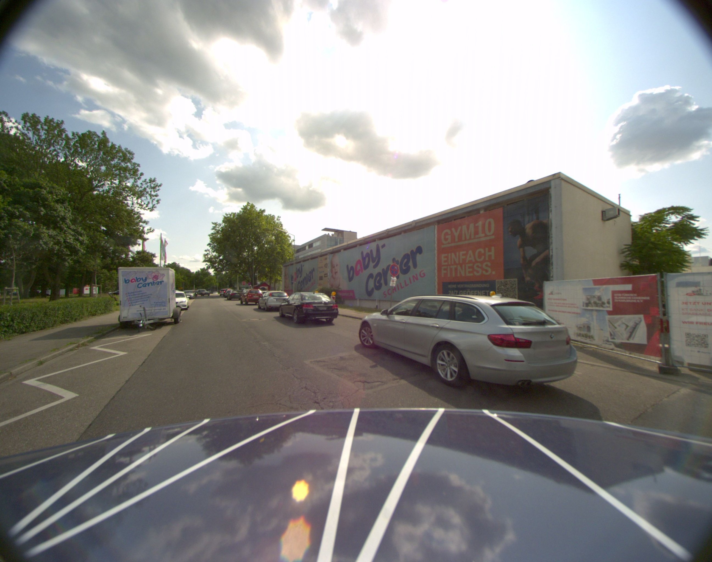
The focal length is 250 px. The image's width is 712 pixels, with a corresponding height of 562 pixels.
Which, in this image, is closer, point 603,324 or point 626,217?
point 603,324

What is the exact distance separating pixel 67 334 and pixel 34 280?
45701mm

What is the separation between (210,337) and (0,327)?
5.81 metres

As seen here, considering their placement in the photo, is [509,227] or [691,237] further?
[691,237]

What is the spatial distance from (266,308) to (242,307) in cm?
566

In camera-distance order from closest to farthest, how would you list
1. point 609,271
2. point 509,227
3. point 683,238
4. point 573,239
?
point 573,239 < point 509,227 < point 609,271 < point 683,238

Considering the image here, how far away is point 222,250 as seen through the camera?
52009 millimetres

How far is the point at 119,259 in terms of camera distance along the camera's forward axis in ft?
133

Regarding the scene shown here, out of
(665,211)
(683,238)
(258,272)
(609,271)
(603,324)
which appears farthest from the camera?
(258,272)

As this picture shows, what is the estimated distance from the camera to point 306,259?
42.9 metres

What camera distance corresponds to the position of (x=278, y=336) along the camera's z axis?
8926 mm

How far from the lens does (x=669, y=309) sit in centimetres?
495

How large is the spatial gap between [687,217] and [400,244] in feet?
63.6

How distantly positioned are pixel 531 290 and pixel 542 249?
2.20 m

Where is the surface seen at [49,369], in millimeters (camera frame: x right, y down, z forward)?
(-6987, 1938, 5682)

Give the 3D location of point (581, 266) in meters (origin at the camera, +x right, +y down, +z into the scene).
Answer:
(11.72, -0.90, 13.07)

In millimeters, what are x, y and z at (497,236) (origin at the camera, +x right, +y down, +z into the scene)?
(8431, -2863, 15110)

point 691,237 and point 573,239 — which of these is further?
point 691,237

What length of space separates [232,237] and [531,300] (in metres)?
53.2

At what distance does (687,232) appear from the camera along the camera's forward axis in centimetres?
1653

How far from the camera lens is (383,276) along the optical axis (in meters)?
24.5

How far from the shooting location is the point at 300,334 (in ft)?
30.5

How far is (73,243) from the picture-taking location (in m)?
20.5
